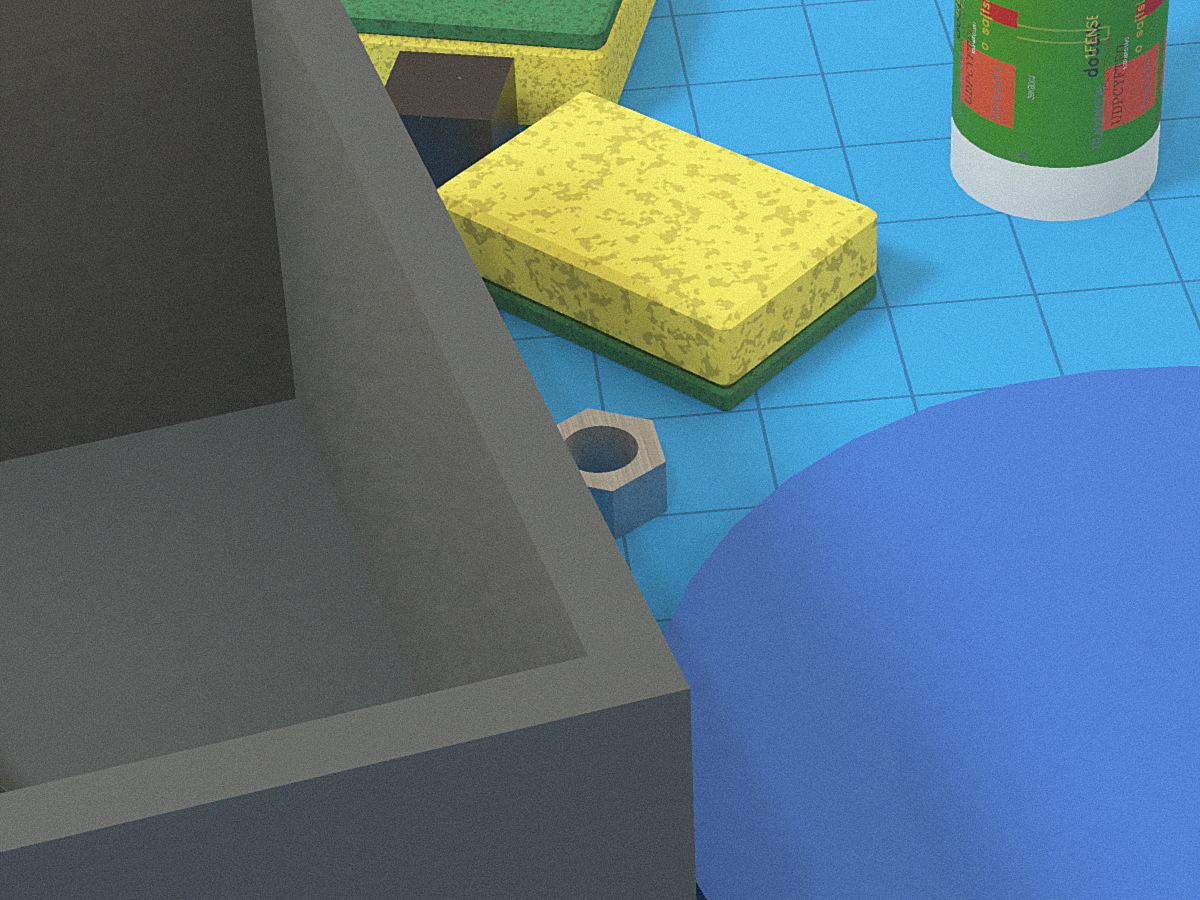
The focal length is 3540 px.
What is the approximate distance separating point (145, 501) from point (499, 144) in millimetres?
138

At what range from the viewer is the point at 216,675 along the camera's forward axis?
71.4cm

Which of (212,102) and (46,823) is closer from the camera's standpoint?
(46,823)

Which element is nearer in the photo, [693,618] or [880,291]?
[693,618]

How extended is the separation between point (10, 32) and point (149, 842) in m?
0.249

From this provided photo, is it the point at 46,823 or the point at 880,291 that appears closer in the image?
the point at 46,823

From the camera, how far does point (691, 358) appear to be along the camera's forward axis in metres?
0.779

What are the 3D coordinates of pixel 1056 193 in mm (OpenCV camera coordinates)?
(107, -60, 832)

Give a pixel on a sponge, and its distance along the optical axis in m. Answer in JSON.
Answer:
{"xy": [662, 248], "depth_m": 0.790}

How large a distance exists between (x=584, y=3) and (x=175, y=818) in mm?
392

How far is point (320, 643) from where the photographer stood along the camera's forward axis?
2.365 ft

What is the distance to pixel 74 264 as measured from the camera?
0.749 meters

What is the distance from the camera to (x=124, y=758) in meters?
0.695

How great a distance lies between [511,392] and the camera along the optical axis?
590mm

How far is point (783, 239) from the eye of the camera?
791mm

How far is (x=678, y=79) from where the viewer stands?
893 millimetres

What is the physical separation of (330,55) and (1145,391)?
0.197 m

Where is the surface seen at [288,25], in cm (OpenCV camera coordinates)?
(-6.1, -8.3, 68.7)
